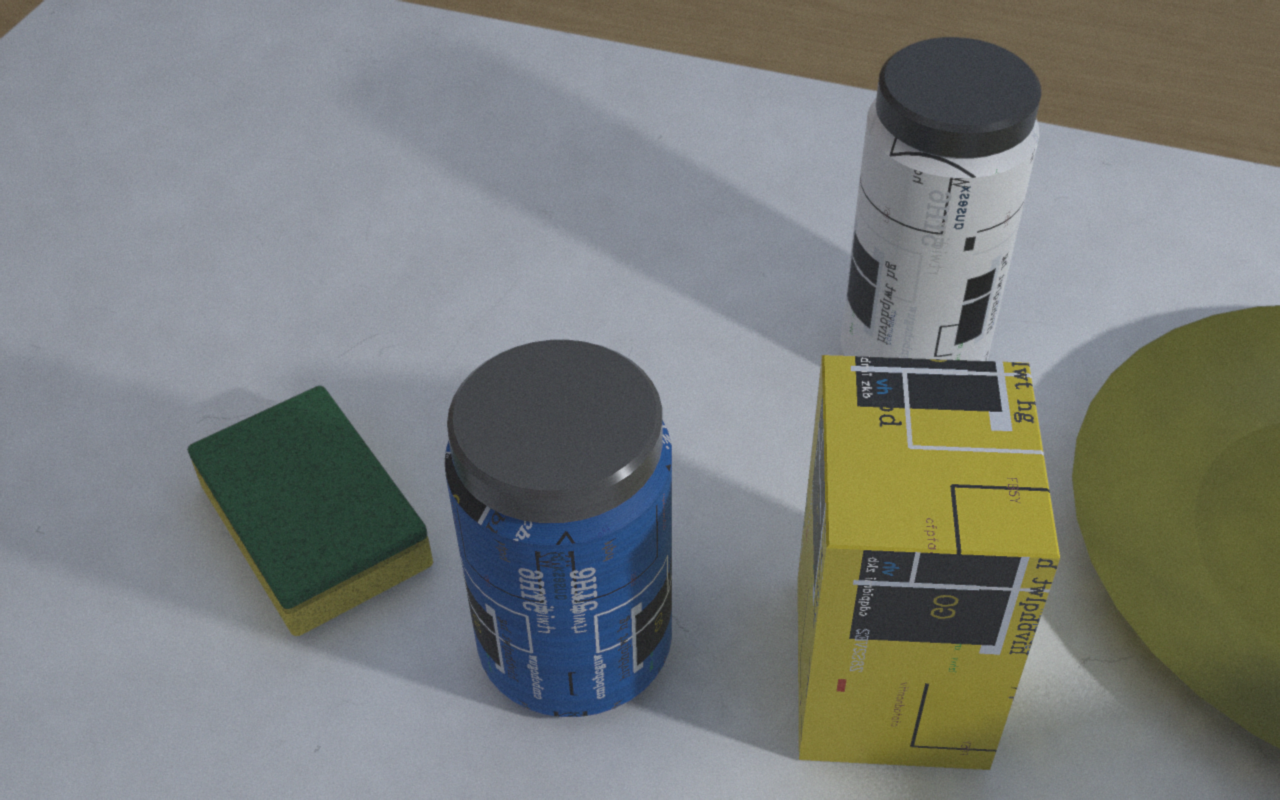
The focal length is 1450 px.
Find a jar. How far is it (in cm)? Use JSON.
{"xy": [939, 200], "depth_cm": 52.9}
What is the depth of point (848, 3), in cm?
192.5
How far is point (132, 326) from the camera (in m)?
0.65
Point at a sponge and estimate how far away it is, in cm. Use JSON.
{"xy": [311, 509], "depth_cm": 54.7}
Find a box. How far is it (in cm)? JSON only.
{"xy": [920, 559], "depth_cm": 41.0}
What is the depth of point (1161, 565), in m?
0.54
